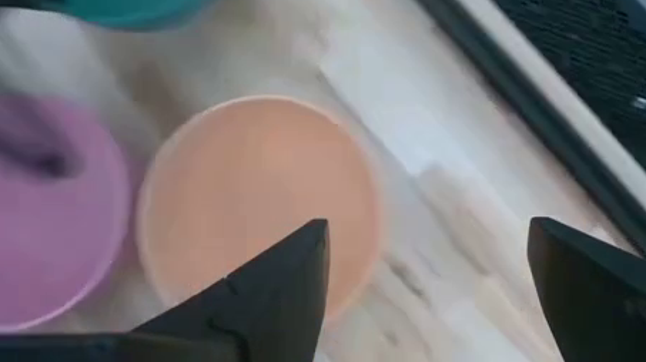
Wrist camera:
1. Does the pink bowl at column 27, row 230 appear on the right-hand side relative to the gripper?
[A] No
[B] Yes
A
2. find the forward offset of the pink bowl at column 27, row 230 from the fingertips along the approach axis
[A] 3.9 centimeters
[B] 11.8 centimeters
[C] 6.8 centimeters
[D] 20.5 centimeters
D
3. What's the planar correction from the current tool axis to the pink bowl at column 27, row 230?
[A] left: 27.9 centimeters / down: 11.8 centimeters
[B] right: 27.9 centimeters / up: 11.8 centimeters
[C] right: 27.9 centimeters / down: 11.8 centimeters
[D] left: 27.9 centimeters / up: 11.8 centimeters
A
